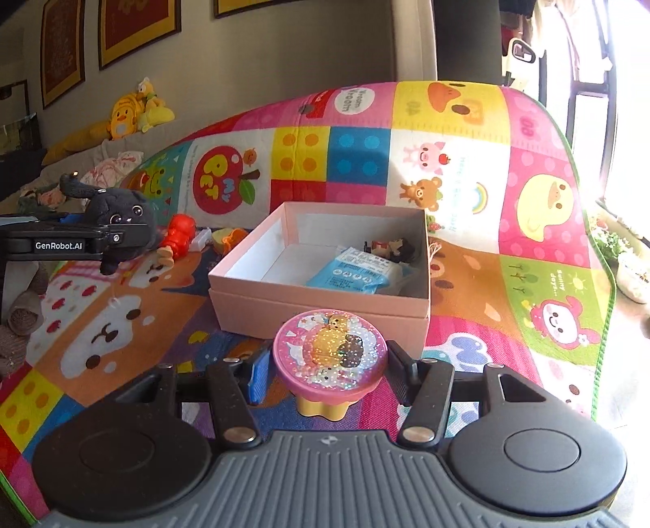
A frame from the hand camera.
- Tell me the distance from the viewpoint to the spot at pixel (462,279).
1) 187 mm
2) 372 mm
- 2
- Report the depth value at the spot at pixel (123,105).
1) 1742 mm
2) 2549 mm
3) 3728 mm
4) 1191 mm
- 4
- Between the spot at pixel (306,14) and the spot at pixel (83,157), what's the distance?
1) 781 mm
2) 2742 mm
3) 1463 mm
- 3
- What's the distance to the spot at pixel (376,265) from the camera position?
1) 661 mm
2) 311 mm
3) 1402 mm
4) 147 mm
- 2
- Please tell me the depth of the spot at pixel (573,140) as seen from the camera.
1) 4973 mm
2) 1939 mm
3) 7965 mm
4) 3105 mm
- 2
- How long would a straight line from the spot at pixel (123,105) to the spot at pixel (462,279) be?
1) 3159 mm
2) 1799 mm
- 2
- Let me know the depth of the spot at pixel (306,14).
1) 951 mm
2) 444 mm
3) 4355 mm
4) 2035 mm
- 1
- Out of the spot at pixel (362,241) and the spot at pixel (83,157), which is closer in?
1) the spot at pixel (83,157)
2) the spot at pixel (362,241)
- 2
